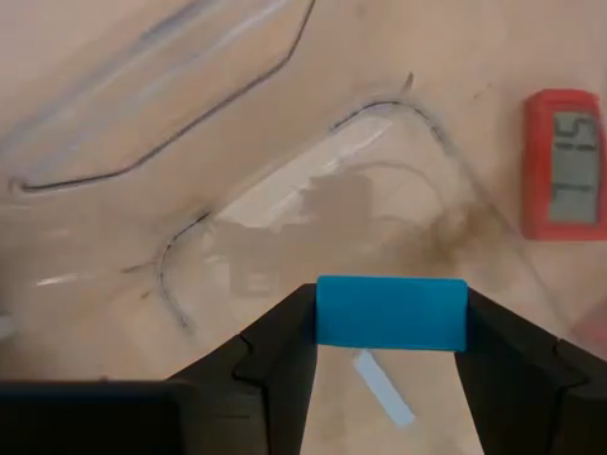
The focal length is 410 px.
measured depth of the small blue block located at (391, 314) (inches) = 3.7
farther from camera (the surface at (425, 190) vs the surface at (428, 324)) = surface at (425, 190)
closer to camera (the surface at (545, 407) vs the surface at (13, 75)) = surface at (545, 407)
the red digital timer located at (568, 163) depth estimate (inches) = 6.4
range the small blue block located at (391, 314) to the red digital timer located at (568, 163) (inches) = 4.9
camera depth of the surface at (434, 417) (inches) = 7.2
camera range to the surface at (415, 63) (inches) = 6.9
